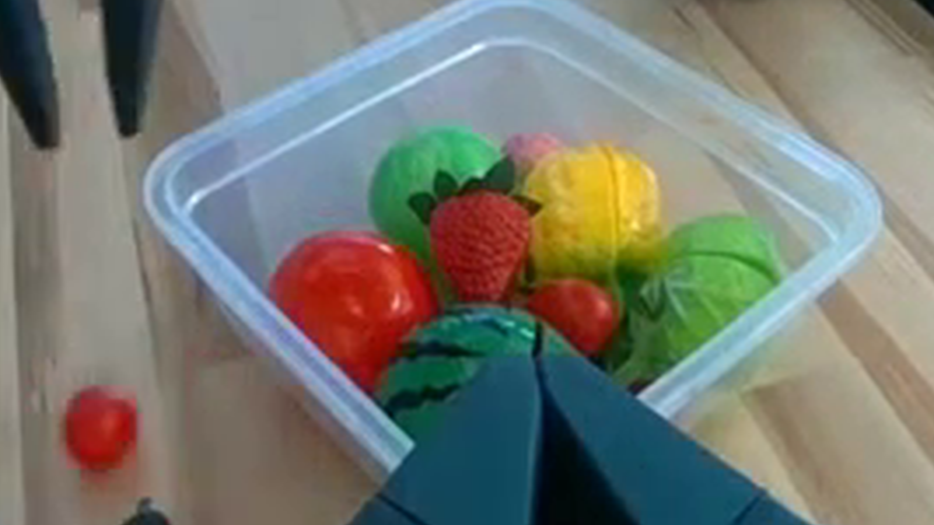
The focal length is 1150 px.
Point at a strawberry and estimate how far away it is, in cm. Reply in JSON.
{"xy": [473, 218], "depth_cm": 36.0}
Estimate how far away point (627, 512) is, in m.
0.073
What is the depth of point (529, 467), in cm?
7.9
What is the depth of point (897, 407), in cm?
36.1
